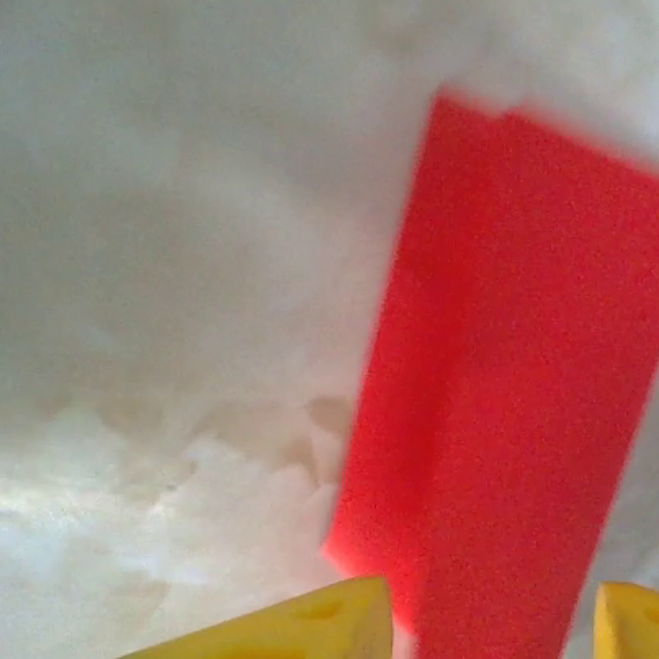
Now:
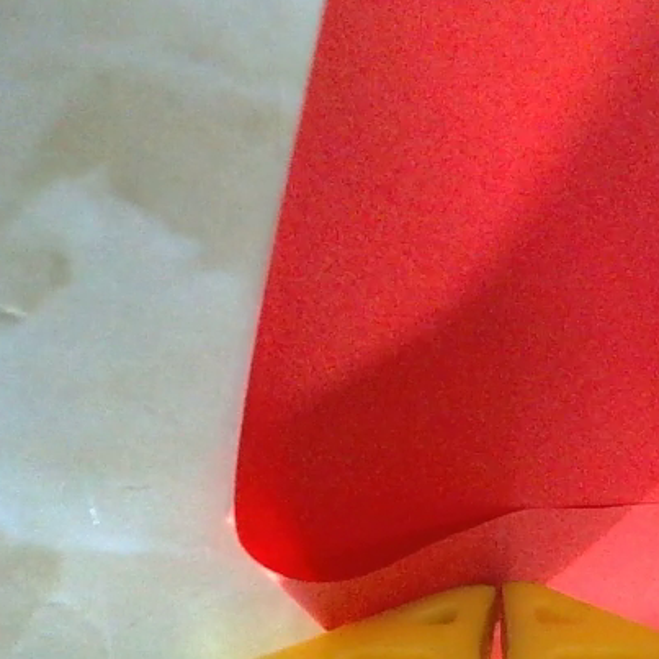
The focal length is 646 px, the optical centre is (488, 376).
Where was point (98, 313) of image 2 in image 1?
[203, 483]
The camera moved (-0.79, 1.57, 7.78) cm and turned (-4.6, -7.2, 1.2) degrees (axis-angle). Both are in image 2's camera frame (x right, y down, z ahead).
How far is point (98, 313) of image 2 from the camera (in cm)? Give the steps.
Match in image 1: (203, 483)
Lens distortion: small
With the camera's turn undone = (203, 483) rotated by (4.6, 7.2, -1.2) degrees = (299, 431)
Parallax in x = 299 - 98 = 201 px
Pixels from centre = 299 - 488 = -189 px
Depth = (focal length · move right - pixels from centre · move ahead) / parallax = (646 · (-0.79) - (-189) · 7.78) / 201 = (-510.34 - (-1470.42)) / 201 = 960.08 / 201 = 4.8 cm
